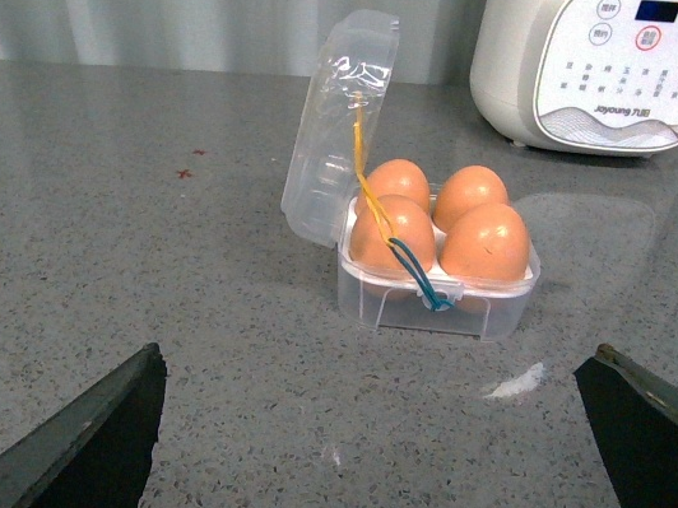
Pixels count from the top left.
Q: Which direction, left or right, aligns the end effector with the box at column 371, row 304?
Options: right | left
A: right
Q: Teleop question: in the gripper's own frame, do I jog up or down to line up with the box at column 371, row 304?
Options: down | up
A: down
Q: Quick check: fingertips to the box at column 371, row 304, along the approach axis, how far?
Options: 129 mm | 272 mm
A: 129 mm
